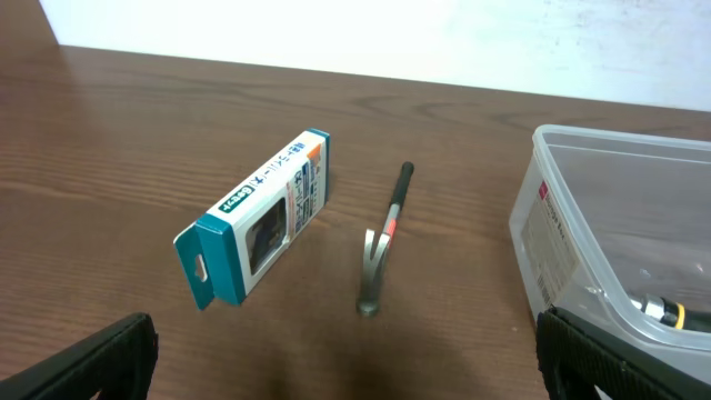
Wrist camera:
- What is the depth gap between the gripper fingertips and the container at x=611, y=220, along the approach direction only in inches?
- 8.7 inches.
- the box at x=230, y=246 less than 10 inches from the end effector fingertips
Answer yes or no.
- Yes.
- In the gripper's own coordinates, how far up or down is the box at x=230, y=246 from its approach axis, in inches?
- Down 2.0 inches.
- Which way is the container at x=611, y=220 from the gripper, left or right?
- Right.
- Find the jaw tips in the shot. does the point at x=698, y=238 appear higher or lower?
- Higher.
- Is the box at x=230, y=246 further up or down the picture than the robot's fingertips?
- Up.
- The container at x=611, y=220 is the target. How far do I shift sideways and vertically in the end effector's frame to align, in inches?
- Right 9.3 inches, then down 3.6 inches.
